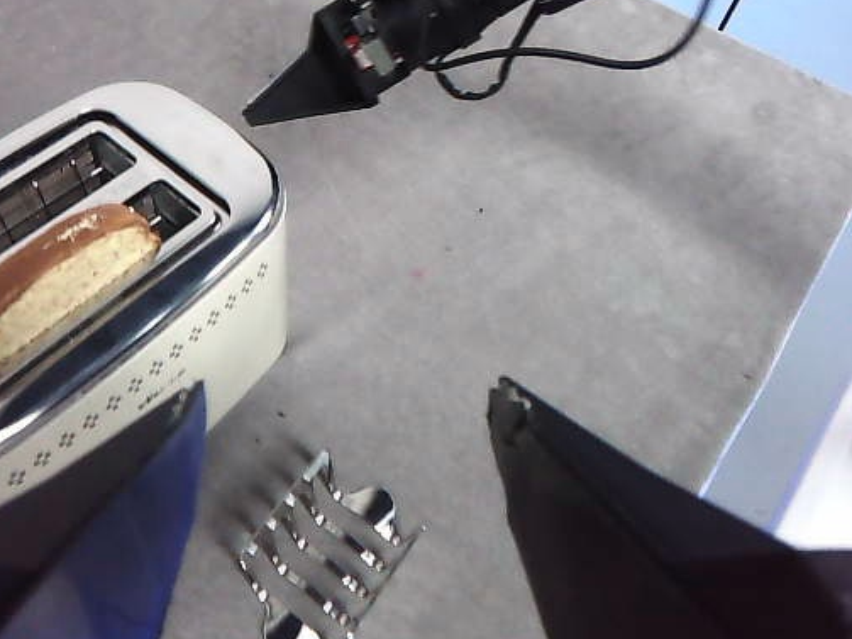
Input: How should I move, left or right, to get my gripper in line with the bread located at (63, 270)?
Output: It's left for the bread located at (63, 270).
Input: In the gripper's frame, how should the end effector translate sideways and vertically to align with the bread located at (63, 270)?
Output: It's 0.125 m left and 0.054 m down.
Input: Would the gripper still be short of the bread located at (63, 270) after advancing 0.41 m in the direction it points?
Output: No
